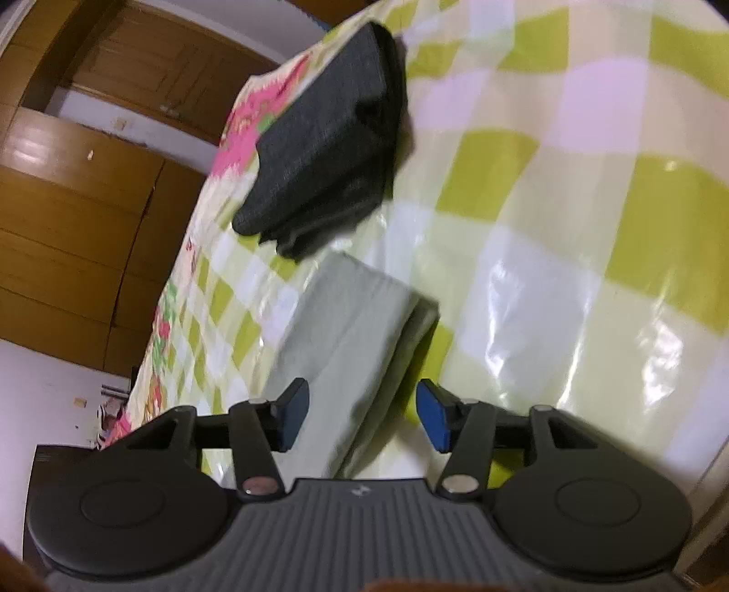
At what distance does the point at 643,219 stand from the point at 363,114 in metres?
0.181

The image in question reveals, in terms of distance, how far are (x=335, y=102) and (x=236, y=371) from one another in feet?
0.932

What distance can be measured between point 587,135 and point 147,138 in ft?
9.803

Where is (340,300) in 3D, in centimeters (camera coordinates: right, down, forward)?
(-1.1, -0.3, 22.0)

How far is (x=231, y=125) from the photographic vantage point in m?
1.141

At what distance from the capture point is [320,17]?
1.029 meters

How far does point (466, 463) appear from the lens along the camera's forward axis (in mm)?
63

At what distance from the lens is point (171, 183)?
195.5cm

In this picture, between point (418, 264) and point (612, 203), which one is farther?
point (418, 264)

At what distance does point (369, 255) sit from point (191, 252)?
0.689 m

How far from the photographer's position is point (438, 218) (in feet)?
0.595

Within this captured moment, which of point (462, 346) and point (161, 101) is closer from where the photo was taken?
point (462, 346)

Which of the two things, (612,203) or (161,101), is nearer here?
(612,203)

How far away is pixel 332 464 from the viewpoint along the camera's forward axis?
0.564ft

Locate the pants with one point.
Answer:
(351, 328)

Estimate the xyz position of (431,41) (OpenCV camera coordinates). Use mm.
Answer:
(66, -237, 231)

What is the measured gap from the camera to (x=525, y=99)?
140 mm

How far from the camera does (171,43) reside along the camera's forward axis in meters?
1.867
